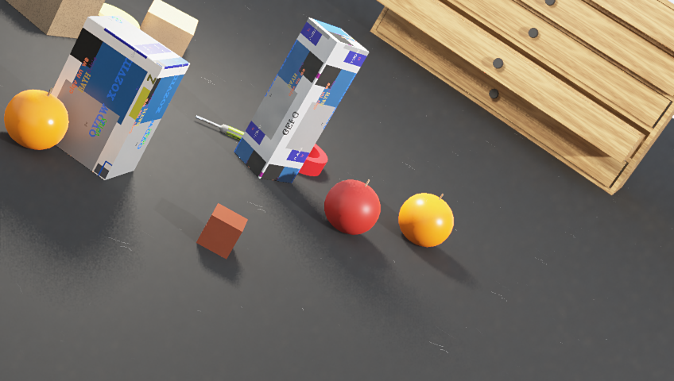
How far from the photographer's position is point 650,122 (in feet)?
8.373

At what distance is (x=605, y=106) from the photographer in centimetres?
279.7

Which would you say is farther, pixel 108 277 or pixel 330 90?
pixel 330 90

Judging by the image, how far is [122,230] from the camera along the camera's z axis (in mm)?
1046

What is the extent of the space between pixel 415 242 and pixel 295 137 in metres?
0.250

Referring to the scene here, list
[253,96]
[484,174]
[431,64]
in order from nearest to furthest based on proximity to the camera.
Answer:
1. [253,96]
2. [484,174]
3. [431,64]

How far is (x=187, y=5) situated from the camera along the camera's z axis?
6.569ft

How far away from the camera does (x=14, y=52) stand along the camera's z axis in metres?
1.312

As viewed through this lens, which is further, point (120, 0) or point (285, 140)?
point (120, 0)

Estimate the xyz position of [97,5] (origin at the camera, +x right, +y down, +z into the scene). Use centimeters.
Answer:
(-36.0, -27.8, 147.6)

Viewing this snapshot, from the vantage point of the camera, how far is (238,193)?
1300mm

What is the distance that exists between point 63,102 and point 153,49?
0.121 metres

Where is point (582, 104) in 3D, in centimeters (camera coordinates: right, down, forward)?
(61.3, -21.5, 245.3)

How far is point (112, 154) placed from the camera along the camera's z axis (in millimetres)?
1115

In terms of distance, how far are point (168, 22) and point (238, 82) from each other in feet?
0.589

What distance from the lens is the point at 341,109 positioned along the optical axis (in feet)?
6.336

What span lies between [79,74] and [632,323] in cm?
107.8

